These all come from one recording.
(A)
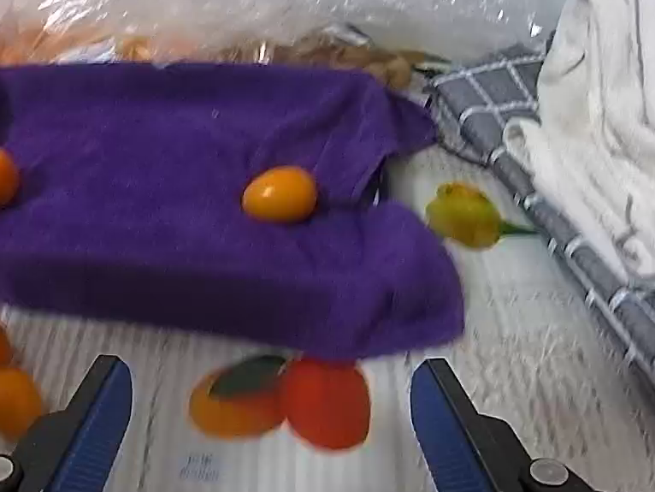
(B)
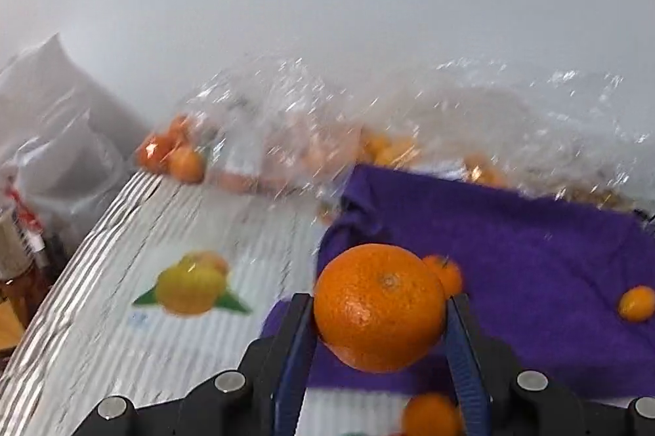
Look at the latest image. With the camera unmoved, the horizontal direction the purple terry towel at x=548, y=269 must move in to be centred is left.
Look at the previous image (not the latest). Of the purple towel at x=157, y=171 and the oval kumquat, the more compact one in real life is the oval kumquat.
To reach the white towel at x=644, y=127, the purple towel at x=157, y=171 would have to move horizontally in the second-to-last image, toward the right.
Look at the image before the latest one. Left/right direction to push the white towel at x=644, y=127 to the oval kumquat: left.
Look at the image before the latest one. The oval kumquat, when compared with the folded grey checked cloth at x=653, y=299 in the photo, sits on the left.
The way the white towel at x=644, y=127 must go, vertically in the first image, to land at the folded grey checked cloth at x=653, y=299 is down.
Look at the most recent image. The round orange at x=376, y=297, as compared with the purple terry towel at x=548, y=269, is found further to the left in the image.
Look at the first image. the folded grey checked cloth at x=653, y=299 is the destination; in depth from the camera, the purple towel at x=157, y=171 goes closer
